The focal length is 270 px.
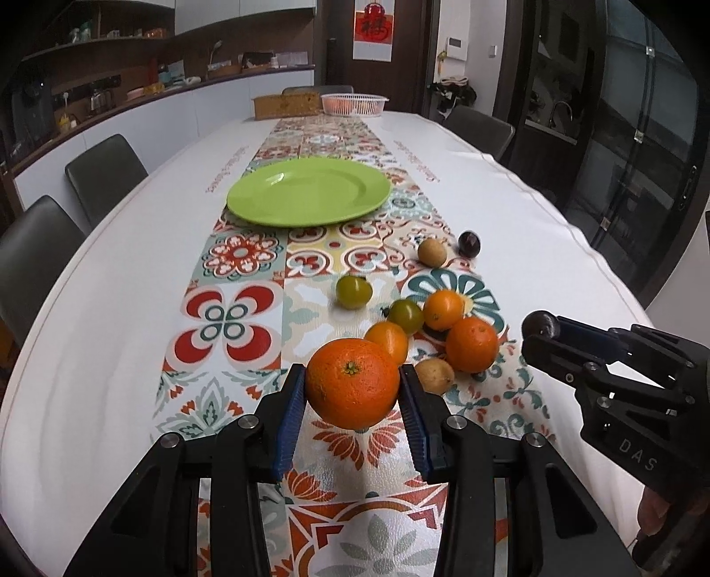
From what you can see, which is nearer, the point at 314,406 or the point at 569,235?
the point at 314,406

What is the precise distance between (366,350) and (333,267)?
156 millimetres

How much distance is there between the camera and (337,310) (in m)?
0.220

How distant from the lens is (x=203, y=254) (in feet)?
0.879

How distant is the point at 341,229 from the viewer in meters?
0.300

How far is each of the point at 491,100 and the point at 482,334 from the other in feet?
7.025

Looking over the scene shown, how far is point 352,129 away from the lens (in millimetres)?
674

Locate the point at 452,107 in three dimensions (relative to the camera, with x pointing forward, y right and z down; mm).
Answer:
(1612, 781, -1502)

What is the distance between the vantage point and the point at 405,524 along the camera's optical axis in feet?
0.376

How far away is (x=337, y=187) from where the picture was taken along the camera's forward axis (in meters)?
0.364

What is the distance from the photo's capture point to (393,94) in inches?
74.85

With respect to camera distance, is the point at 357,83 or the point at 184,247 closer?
the point at 184,247

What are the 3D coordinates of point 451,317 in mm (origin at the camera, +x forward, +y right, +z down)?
(188, 72, 12)

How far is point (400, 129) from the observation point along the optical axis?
71.8 centimetres

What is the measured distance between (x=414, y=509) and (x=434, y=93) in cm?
255.5

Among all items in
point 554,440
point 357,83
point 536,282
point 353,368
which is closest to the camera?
point 353,368

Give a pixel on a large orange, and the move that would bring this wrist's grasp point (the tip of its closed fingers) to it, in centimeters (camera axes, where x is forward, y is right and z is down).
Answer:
(353, 383), offset (-3.1, 0.1, -0.4)

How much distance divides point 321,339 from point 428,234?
18.5 cm
